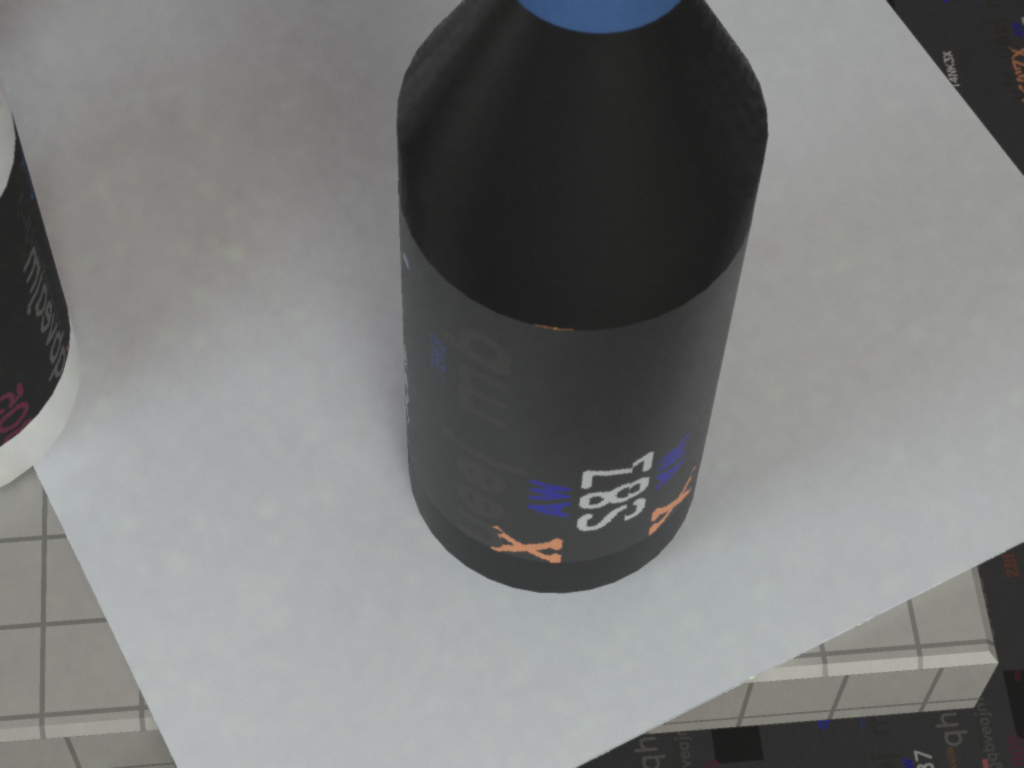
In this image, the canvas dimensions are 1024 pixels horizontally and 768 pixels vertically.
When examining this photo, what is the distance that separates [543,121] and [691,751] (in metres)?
0.900

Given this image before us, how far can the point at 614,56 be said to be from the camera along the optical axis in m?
0.329

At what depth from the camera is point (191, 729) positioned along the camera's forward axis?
0.437 meters

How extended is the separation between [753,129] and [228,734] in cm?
16.7

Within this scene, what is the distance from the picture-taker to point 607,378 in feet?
1.242

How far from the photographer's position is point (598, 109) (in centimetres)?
33.3

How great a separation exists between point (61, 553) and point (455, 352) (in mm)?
118

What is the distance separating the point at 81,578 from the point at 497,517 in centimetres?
9.1

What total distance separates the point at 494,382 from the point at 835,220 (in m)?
0.146

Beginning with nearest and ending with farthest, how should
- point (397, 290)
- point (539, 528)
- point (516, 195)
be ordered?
point (516, 195)
point (539, 528)
point (397, 290)

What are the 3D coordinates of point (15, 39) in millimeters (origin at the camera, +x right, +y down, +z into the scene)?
(-119, -82, 523)

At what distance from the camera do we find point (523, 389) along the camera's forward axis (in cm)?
38.3

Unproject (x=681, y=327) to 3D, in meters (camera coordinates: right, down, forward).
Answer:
(0.029, -0.010, 0.374)

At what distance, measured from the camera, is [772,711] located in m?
0.464

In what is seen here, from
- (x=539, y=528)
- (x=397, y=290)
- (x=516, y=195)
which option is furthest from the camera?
(x=397, y=290)

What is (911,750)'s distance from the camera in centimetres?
120.1

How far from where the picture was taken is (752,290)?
493 millimetres

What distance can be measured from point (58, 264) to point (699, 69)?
202 millimetres

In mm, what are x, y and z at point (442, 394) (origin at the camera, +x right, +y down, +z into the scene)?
(-13, 2, 403)

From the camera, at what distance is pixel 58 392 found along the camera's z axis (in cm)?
46.1

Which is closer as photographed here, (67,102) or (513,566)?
(513,566)

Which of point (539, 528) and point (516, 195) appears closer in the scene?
point (516, 195)
